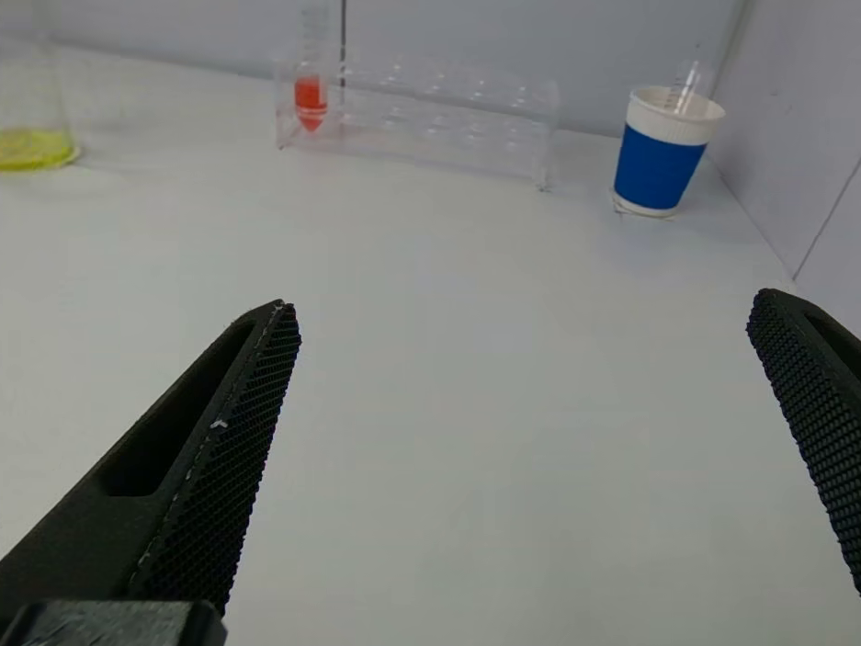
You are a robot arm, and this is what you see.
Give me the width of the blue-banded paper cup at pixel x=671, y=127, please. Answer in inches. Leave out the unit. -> 2.5
